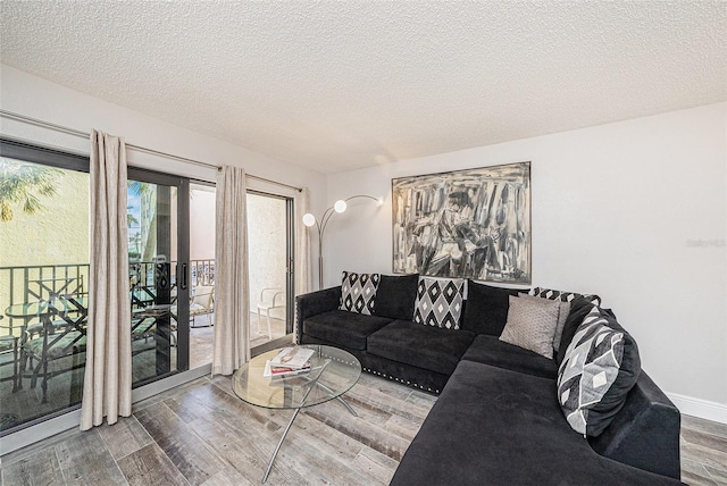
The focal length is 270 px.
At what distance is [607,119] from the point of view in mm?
2369

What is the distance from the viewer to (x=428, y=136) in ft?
9.20

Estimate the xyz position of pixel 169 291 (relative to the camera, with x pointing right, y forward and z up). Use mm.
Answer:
(-1887, 2619, -470)

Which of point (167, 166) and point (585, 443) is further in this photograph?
point (167, 166)

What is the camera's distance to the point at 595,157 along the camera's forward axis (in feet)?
8.19

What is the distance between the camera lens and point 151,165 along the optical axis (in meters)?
2.39

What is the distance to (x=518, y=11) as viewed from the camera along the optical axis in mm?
1297

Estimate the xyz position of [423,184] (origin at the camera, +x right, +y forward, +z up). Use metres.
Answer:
(0.75, 3.39, 0.74)

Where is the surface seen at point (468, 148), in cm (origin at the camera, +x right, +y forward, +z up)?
(122, 312, 110)

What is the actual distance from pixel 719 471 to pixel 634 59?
2490mm

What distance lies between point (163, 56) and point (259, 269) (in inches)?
131

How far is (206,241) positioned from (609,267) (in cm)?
519

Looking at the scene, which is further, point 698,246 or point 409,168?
point 409,168

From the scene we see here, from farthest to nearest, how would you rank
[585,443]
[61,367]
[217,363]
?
[217,363], [61,367], [585,443]

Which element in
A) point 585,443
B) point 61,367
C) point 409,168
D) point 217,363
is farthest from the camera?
point 409,168

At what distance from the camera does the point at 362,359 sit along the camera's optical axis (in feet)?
8.93

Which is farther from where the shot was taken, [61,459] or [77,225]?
[77,225]

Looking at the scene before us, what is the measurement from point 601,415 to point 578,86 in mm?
2051

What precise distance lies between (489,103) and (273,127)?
1931 mm

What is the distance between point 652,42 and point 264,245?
4516 mm

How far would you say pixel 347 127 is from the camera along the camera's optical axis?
8.48ft

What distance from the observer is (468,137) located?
283 cm

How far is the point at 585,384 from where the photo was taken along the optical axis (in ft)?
4.10
